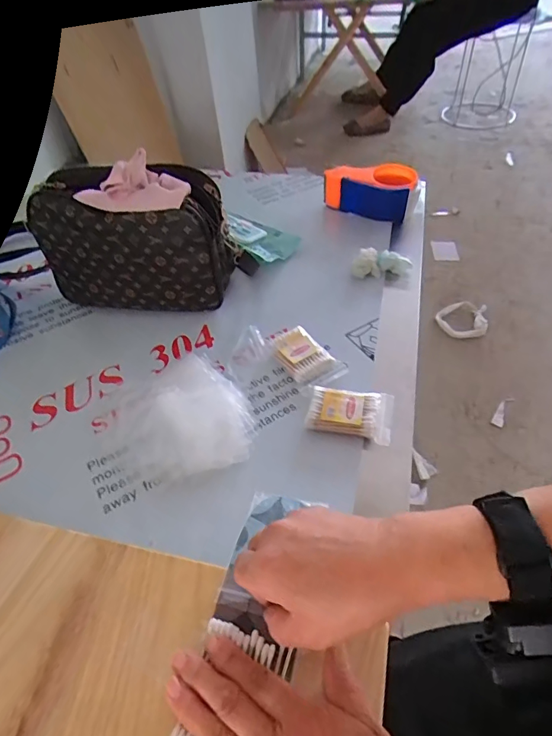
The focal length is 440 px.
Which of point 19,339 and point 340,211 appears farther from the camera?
point 340,211

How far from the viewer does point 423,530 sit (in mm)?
259

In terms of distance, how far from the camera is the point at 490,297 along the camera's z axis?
1.34 m

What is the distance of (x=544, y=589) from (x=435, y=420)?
33.54 inches

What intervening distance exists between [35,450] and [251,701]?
1.181 feet

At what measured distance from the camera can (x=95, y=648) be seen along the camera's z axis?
312 millimetres

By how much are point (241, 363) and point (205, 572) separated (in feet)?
0.90

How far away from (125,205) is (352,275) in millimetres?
329

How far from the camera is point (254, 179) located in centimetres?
89.5

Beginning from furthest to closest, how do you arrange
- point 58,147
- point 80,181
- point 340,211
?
point 58,147, point 340,211, point 80,181

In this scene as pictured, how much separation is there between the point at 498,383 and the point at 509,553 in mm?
988

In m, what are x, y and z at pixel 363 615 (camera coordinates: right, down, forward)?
(0.049, 0.139, 0.249)

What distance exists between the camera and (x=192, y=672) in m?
0.28

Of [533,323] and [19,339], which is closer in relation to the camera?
[19,339]

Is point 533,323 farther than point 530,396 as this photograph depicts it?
Yes

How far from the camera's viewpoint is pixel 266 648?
0.982 ft

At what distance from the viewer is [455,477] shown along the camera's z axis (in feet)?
3.15

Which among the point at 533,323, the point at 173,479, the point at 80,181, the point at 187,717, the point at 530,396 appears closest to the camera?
the point at 187,717

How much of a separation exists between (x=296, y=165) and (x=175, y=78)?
833 millimetres

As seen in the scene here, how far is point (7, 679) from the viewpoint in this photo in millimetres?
301

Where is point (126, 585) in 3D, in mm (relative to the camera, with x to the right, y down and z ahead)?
(-115, 166, 340)

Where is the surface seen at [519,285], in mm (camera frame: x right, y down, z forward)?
(760, -256, 1384)

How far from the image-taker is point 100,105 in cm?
95.7
